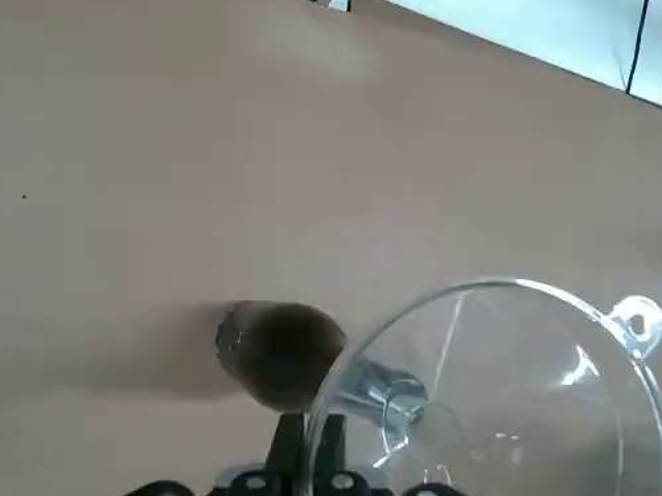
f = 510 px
Comparing how far the point at (x=649, y=1) and the funnel at (x=519, y=421) are from the camera, the farther is the point at (x=649, y=1).
Checking the point at (x=300, y=7) against the point at (x=583, y=205), the one with less depth is the point at (x=300, y=7).
The picture puts the point at (x=515, y=131) at a depth of 65.5 cm.
From where the picture was taken, the point at (x=419, y=210) is about 59.2 cm away.
The point at (x=266, y=130) appears at a camera distance of 53.3 cm.
Straight-line distance, the funnel at (x=519, y=421) to the point at (x=583, y=205): 57.7 cm.
